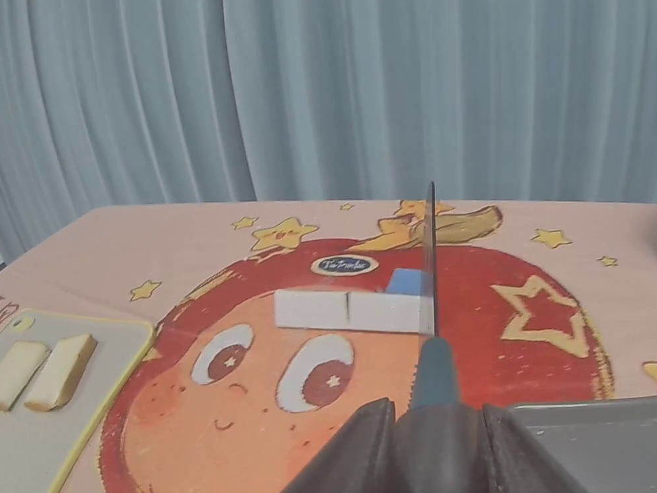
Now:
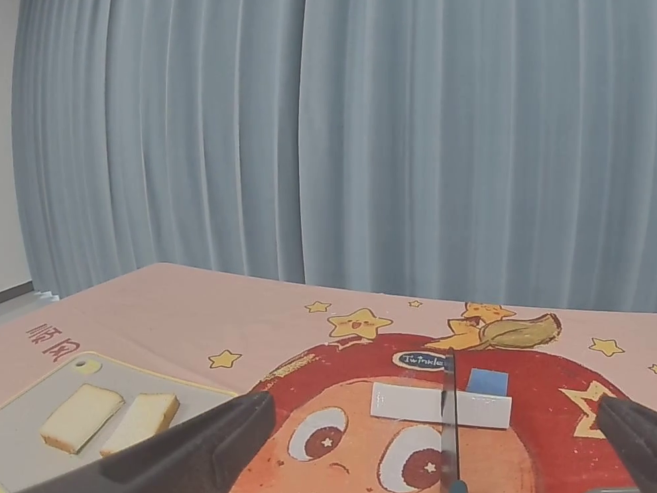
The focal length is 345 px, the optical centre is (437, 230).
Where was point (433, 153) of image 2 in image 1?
[374, 51]
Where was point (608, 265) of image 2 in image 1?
[569, 159]
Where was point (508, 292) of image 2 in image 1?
[466, 192]
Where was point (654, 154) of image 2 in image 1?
[615, 40]
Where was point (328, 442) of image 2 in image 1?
[231, 362]
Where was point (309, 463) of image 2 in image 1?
[210, 386]
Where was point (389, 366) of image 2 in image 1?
[307, 274]
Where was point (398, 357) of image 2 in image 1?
[317, 264]
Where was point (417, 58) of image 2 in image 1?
out of view
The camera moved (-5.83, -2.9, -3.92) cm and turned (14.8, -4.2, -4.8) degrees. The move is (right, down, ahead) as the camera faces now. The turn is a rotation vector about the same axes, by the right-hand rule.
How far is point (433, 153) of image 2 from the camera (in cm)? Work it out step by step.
Match in image 1: (374, 51)
Lens distortion: too large to triangulate
Estimated depth ≈ 94.6 cm
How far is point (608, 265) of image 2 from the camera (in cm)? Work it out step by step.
Match in image 1: (569, 159)
Lens distortion: too large to triangulate
Estimated depth ≈ 91.1 cm
